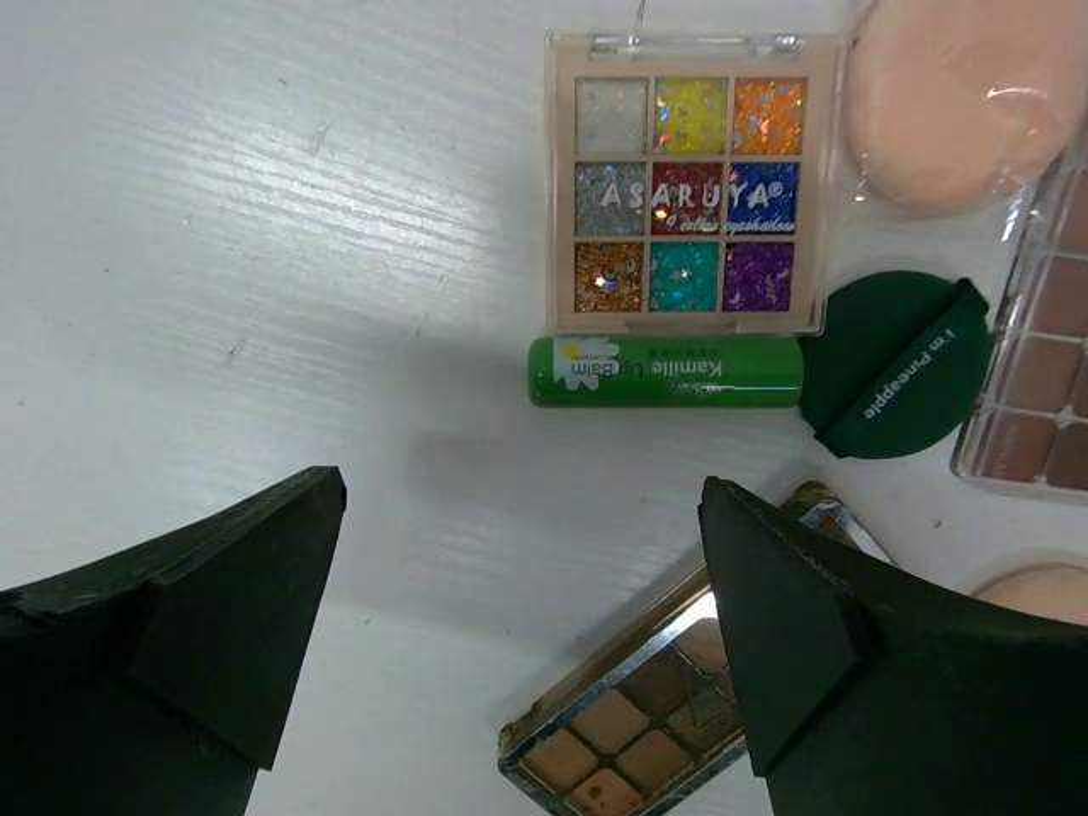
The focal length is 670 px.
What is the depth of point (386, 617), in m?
0.20
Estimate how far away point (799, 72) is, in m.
0.16
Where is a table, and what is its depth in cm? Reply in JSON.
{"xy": [220, 221], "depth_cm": 17.2}
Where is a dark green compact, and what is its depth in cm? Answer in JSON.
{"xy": [896, 368], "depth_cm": 17.5}
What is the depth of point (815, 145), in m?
0.17
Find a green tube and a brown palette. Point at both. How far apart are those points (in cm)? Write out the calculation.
Green tube: pixel (663, 371), depth ≈ 16.5 cm
Brown palette: pixel (670, 721), depth ≈ 20.5 cm
Gap across the image ≈ 10.6 cm
Depth gap = 20.5 − 16.5 = 4.0 cm
Distance = √(gap across the image² + depth gap²) = √(10.6² + 4.0²) = 11.3 cm
